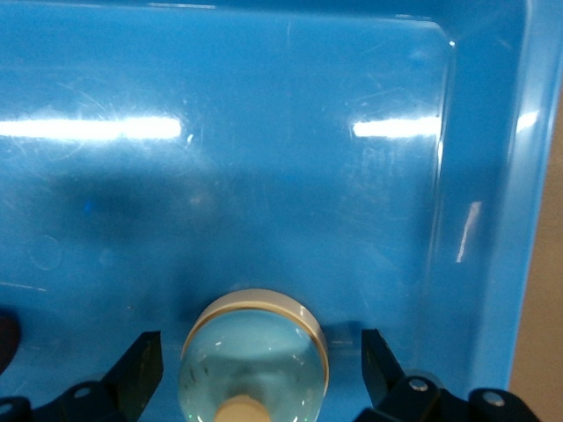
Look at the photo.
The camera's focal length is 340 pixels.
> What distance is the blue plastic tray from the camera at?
5.6 in
